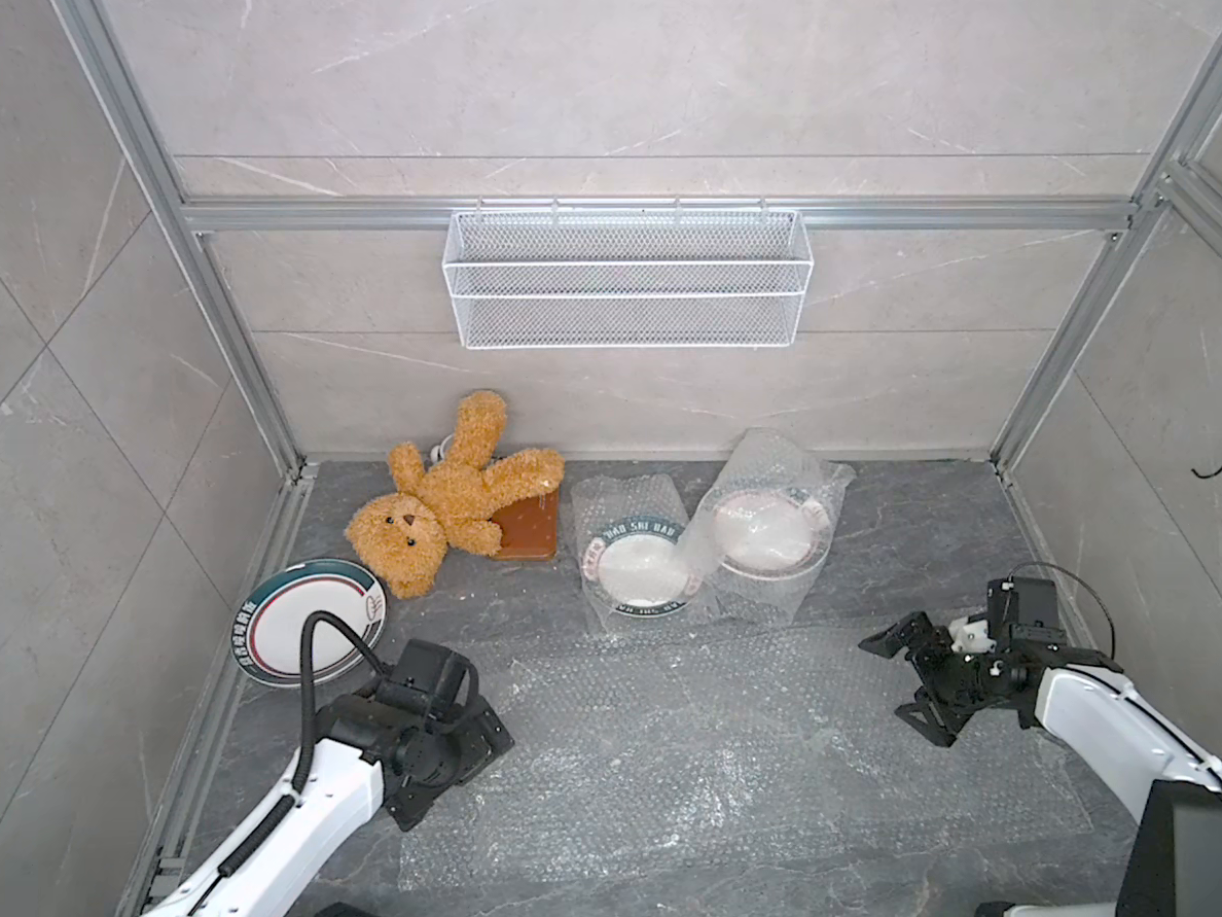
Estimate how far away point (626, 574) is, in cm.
107.1
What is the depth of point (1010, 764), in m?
0.906
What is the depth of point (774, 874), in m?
0.829
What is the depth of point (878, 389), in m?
1.169
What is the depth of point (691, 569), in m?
1.054
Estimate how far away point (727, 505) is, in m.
1.135
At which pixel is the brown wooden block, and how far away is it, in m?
(530, 524), 1.107 m
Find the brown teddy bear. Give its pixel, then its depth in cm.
(401, 534), 101.9 cm
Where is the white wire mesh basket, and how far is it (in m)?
(676, 266), 0.873 m
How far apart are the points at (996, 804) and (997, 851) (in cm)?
5.3
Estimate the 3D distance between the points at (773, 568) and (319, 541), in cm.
67.1
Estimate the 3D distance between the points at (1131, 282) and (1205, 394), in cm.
20.9
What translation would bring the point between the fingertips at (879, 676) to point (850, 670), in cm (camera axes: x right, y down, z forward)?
-1.2, 0.8, 7.6
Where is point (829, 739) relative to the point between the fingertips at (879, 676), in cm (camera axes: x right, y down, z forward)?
-5.8, 7.9, 1.1
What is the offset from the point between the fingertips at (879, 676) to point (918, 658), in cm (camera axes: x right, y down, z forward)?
0.4, -4.1, -10.4
